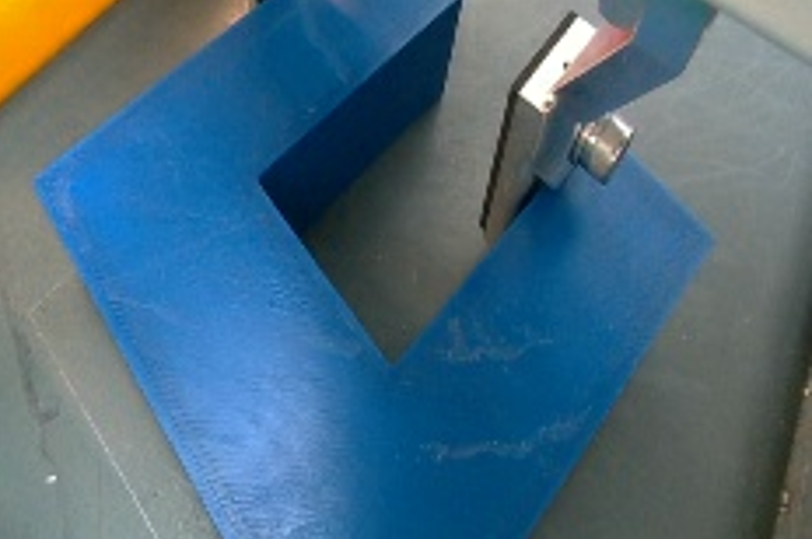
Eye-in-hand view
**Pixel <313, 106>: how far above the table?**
roughly 0.7 inches

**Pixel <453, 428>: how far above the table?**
roughly 0.6 inches

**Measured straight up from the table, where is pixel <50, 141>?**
roughly 0.0 inches

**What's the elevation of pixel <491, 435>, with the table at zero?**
roughly 0.6 inches

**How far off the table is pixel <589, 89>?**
roughly 1.8 inches

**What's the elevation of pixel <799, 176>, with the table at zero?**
roughly 0.0 inches

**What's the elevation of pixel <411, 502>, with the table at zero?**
roughly 0.6 inches

